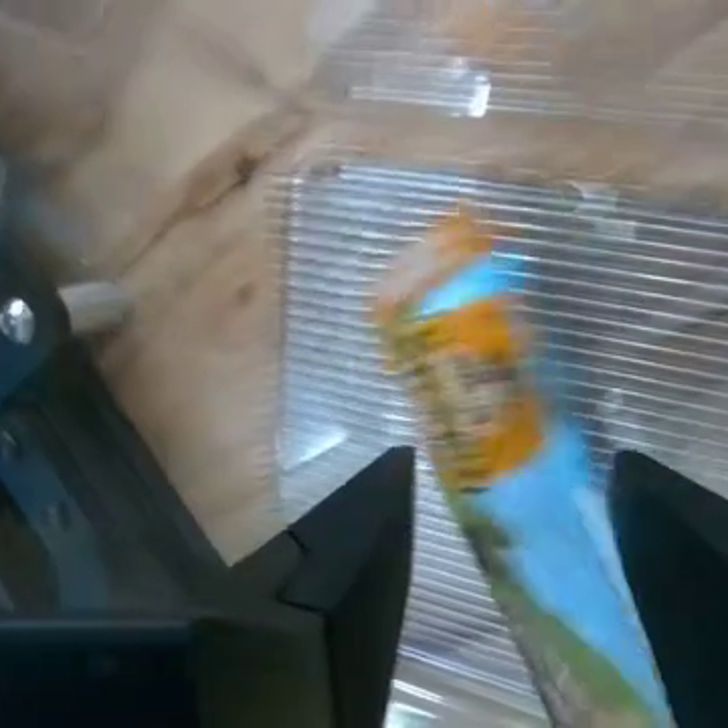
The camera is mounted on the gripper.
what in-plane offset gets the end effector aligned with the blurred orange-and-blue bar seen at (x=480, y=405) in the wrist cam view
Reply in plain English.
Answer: 0.7 centimeters to the left and 1.0 centimeters up.
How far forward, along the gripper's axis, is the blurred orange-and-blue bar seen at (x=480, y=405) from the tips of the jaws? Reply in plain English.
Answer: Looks like 1.1 centimeters.
